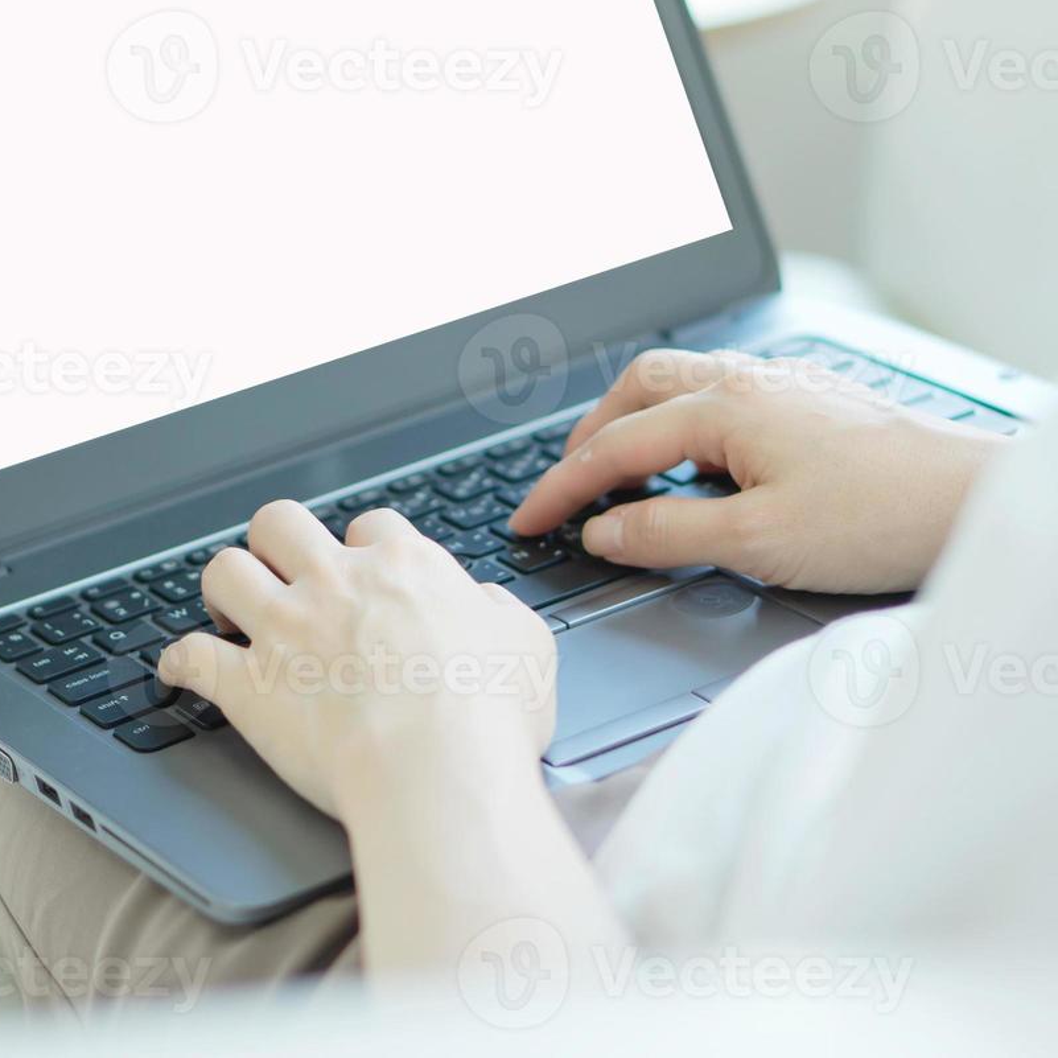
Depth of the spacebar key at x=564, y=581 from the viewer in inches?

Roughly 34.0 inches from the viewpoint.

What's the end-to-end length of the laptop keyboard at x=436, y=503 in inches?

I'd say 13.3 inches.

